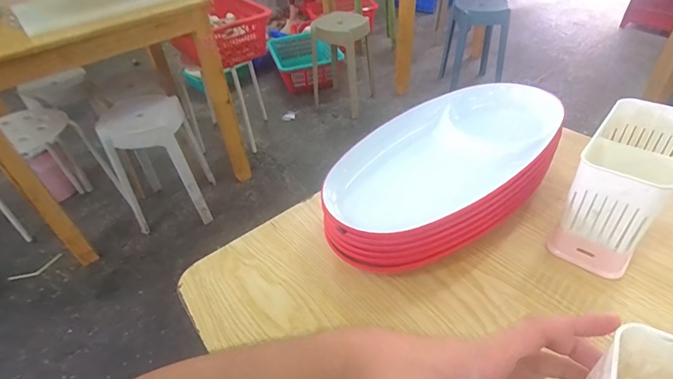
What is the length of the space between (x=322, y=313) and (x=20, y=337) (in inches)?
54.75

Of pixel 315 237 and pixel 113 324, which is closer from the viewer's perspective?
pixel 315 237

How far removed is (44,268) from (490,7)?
2.441 meters

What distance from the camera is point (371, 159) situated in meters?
0.476

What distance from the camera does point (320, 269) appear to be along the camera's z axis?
44.6cm

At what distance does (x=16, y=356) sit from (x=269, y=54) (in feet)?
6.407

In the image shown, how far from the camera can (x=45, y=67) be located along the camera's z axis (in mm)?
1126

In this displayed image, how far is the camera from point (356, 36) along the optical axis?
195.2 centimetres

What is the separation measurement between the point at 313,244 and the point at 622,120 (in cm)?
38.7

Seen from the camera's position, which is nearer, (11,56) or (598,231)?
(598,231)

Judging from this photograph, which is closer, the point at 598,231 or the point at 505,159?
the point at 598,231

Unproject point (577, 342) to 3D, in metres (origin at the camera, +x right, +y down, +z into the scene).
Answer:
(0.172, 0.108, 0.272)

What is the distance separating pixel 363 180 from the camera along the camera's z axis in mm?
457

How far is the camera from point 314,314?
403mm

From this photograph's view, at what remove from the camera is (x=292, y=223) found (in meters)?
0.506

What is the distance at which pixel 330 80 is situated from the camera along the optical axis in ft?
7.546

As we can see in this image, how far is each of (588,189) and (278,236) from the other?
0.345m

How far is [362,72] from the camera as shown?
7.778ft

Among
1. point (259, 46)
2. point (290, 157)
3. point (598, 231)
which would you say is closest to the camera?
point (598, 231)

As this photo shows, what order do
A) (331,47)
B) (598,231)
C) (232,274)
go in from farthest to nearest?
(331,47)
(232,274)
(598,231)

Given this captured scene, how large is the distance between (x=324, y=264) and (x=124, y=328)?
112.2 cm

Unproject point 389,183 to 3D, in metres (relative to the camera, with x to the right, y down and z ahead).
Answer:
(0.064, -0.008, 0.466)

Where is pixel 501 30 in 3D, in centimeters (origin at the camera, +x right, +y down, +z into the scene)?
(91.5, -88.4, 212.8)
